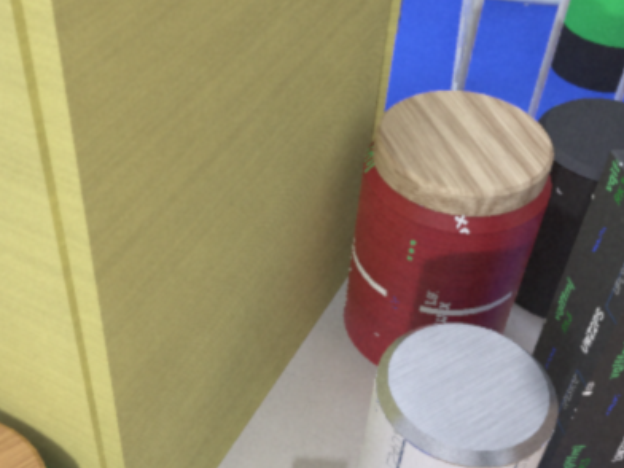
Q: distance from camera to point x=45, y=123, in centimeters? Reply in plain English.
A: I'd say 22 cm.
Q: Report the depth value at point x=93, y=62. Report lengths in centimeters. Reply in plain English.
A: 21 cm, roughly.
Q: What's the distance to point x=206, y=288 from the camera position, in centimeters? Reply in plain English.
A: 33 cm.
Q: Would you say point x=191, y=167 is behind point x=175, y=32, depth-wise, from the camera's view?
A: Yes
